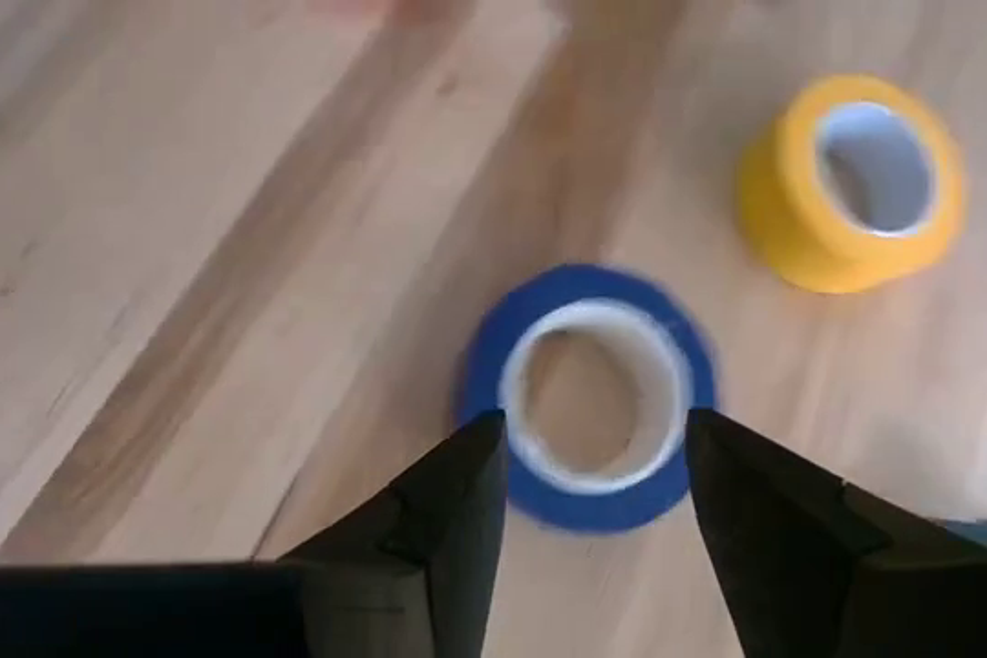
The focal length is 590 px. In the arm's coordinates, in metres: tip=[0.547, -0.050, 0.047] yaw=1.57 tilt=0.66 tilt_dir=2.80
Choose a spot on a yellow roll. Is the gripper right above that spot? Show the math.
Yellow roll: pixel (852, 180)
Spot straight below the gripper: (541, 446)
Offset right in the image ~ 0.102 m
Offset up in the image ~ 0.086 m
Image right, in the arm's axes = (cos(yaw), sin(yaw)) = (cos(1.57), sin(1.57)) = (0.001, 1.000)
Image up, in the arm's axes = (-sin(yaw), cos(yaw)) = (-1.000, 0.001)
Move = offset right * image right + offset up * image up = 0.102 * (0.001, 1.000) + 0.086 * (-1.000, 0.001) = (-0.086, 0.102) m
Goal = tip + move = (0.547, -0.050) + (-0.086, 0.102) = (0.461, 0.052) m
Distance to move = sqrt((-0.086)**2 + 0.102**2) = 0.133 m
Lined up (within 0.02 m)? 0.133 >= 0.02, so no
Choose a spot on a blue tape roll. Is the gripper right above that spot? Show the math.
Blue tape roll: pixel (589, 397)
Spot straight below the gripper: (541, 446)
Offset right in the image ~ 0.013 m
Offset up in the image ~ 0.013 m
Image right, in the arm's axes = (cos(yaw), sin(yaw)) = (cos(1.57), sin(1.57)) = (0.001, 1.000)
Image up, in the arm's axes = (-sin(yaw), cos(yaw)) = (-1.000, 0.001)
Move = offset right * image right + offset up * image up = 0.013 * (0.001, 1.000) + 0.013 * (-1.000, 0.001) = (-0.013, 0.013) m
Goal = tip + move = (0.547, -0.050) + (-0.013, 0.013) = (0.534, -0.037) m
Distance to move = sqrt((-0.013)**2 + 0.013**2) = 0.018 m
Lined up (within 0.02 m)? 0.018 < 0.02, so yes
